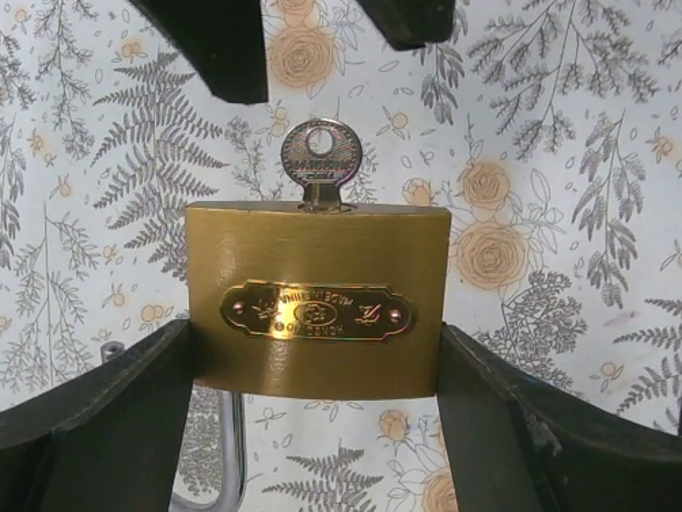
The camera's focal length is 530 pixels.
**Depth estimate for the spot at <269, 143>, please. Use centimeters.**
34.2 centimeters.

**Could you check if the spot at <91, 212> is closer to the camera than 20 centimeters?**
No.

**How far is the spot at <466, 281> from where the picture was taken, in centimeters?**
31.7 centimeters.

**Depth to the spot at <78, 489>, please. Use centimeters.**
7.3 centimeters.

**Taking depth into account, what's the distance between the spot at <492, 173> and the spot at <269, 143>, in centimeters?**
13.9 centimeters.

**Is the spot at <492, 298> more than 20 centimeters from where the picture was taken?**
Yes.

